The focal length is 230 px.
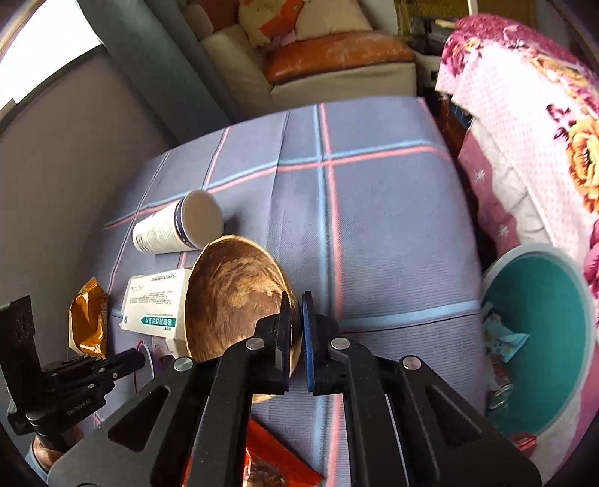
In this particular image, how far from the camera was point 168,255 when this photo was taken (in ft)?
0.78

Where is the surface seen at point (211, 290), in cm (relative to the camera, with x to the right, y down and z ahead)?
(-6.1, 3.5, 15.7)

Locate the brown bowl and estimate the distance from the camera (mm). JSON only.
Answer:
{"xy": [233, 296], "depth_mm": 161}

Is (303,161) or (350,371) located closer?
(350,371)

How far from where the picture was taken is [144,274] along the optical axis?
23.8cm

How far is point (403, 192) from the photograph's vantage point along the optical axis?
182 millimetres

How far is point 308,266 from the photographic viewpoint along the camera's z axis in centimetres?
17.6

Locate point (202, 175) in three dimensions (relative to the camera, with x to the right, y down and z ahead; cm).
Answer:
(-13.0, -9.2, 29.5)

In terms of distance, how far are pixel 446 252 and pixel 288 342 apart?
13.2cm

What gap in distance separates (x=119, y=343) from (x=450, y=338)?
331 mm

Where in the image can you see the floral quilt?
(525, 113)

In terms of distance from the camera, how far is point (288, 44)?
882 mm

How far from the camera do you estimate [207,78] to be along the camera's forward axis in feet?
2.19

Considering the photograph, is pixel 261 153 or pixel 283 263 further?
pixel 261 153

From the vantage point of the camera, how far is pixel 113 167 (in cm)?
49.7

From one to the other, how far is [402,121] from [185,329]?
0.998 feet

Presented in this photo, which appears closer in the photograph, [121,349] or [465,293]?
[465,293]

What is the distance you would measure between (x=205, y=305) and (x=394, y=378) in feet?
0.44

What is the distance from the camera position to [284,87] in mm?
794

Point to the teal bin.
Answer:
[538, 338]
